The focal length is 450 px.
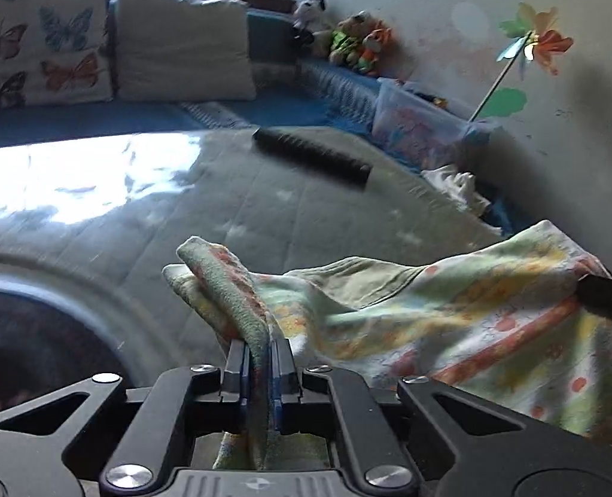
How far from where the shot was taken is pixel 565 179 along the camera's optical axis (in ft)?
4.652

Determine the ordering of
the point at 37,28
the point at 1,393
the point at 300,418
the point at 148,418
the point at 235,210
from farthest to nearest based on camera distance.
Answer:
the point at 37,28 → the point at 235,210 → the point at 1,393 → the point at 300,418 → the point at 148,418

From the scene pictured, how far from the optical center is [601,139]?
1279 millimetres

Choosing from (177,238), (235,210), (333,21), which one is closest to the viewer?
(177,238)

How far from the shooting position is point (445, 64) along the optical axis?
1.709 meters

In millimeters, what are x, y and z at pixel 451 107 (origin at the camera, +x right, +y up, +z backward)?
(619, 581, -1733)

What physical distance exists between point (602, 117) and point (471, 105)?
0.560 metres

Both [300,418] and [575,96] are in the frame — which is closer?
[300,418]

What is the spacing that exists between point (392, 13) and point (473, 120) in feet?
2.573

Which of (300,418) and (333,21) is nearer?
(300,418)

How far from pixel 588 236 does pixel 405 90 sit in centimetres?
86.9

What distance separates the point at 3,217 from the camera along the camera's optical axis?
1.051ft

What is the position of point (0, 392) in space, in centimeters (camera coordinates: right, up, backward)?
(-17.3, -8.5, -20.2)

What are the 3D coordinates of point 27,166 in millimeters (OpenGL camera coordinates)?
(-290, 86, -394)

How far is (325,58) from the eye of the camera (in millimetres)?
2031

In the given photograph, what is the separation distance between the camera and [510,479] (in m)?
0.057

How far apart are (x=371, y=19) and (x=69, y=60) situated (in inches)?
53.38

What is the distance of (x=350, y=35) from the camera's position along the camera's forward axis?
1940 mm

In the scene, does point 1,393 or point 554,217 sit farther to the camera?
point 554,217

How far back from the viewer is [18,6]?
115.7cm

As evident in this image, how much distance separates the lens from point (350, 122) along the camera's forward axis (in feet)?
5.954

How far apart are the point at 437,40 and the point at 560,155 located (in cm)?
71.7

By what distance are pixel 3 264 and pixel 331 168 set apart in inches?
16.29
